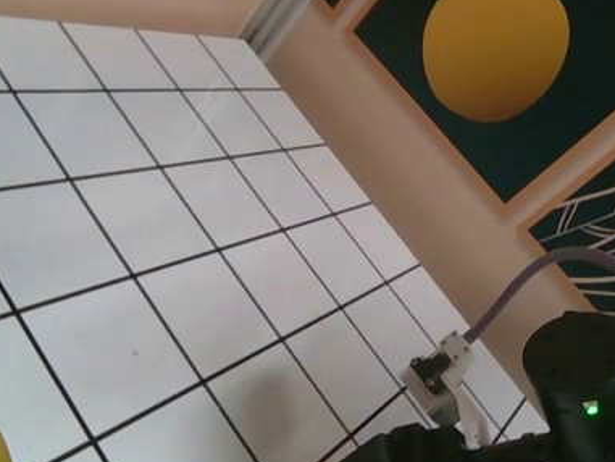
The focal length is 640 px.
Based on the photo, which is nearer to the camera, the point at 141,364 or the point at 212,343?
the point at 141,364

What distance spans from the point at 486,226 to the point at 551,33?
24.3 centimetres

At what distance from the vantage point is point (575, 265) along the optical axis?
758 mm

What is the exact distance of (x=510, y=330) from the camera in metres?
0.817

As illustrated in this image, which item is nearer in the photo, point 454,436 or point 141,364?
point 454,436

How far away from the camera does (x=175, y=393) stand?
18.03 inches

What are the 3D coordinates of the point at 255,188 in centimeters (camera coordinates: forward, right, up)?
(68.1, -5.5, 4.5)

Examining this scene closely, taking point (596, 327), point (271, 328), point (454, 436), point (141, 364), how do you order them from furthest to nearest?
1. point (271, 328)
2. point (141, 364)
3. point (454, 436)
4. point (596, 327)

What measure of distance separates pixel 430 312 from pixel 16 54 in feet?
1.655

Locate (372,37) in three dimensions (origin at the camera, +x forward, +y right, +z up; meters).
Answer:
(0.846, 0.086, 0.256)

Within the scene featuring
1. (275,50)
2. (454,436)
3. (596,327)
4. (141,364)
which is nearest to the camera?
(596,327)

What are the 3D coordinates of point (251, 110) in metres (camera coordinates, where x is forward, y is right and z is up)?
(0.779, -0.069, 0.146)

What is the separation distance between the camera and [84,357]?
1.416 feet

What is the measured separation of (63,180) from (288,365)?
24.1 cm

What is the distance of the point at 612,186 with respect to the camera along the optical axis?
28.33 inches

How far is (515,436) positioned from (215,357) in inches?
14.58

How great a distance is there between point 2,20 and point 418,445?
1.730 feet

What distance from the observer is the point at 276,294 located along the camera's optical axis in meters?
0.593

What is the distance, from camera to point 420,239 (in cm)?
85.8

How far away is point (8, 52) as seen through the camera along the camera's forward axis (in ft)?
1.894

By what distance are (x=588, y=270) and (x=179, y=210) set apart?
483 millimetres

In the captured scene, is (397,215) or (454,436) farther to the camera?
(397,215)

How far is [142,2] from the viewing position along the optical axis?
728mm
